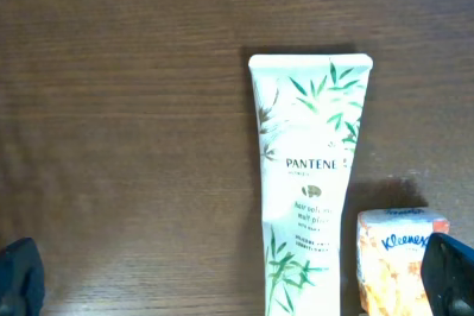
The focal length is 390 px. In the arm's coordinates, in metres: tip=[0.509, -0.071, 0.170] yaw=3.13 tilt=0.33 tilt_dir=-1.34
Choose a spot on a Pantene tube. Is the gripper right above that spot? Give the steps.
Pantene tube: at (309, 86)
Where the gripper would land: (254, 134)
Error right in the image ≈ 0.035 m
Error up in the image ≈ 0.035 m
Image right, in the arm's axes = (cos(yaw), sin(yaw)) = (cos(3.13), sin(3.13)) = (-1.000, 0.012)
Image up, in the arm's axes = (-sin(yaw), cos(yaw)) = (-0.012, -1.000)
Move = error right × image right + error up × image up = 0.035 × (-1.000, 0.012) + 0.035 × (-0.012, -1.000) = (-0.035, -0.035) m
Target = tip + move = (0.509, -0.071) + (-0.035, -0.035) = (0.474, -0.106) m
Distance to move = √((-0.035)² + (-0.035)²) = 0.049 m
Lined up (within 0.02 m)? 0.049 ≥ 0.02, so no
